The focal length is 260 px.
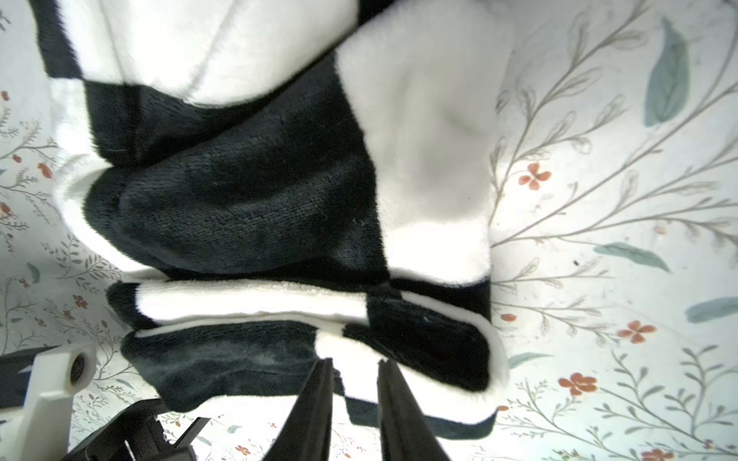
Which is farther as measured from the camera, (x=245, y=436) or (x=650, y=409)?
(x=245, y=436)

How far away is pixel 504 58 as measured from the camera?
0.342ft

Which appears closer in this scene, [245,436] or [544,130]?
[544,130]

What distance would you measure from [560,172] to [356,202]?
0.311 feet

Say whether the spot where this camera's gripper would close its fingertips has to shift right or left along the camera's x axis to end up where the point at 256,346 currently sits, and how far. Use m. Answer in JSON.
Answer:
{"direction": "left", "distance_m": 0.061}

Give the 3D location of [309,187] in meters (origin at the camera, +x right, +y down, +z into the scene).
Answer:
(-0.024, -0.018, 0.122)

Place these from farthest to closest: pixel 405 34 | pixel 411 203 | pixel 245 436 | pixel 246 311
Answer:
1. pixel 245 436
2. pixel 246 311
3. pixel 411 203
4. pixel 405 34

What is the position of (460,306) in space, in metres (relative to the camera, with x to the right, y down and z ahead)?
(0.051, 0.038, 0.131)

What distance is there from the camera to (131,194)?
130 millimetres

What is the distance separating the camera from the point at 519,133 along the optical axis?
11.6 cm

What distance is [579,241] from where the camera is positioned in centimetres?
12.9

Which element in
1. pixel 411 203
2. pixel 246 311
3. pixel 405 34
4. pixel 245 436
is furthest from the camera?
pixel 245 436

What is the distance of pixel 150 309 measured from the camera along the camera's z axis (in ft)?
0.530

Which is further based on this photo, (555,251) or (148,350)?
(148,350)

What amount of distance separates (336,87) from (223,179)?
6.5 cm

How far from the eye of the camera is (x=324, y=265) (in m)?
0.146

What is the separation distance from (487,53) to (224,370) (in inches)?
8.72

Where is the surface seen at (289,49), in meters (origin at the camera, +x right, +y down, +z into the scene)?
(-0.029, -0.068, 0.106)

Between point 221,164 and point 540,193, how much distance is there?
0.490 ft

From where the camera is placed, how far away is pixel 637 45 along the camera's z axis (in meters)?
0.096

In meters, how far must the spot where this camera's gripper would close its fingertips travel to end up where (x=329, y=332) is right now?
0.046

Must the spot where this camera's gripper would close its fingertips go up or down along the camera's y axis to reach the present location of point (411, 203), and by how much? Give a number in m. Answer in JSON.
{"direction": "up", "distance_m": 0.061}

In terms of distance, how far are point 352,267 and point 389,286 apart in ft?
0.074

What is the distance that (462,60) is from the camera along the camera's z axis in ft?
0.338

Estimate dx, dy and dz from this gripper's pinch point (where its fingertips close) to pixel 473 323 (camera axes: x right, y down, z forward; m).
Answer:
(0.051, -0.010, 0.023)

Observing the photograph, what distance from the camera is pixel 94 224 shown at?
141 mm

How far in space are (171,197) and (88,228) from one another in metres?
0.061
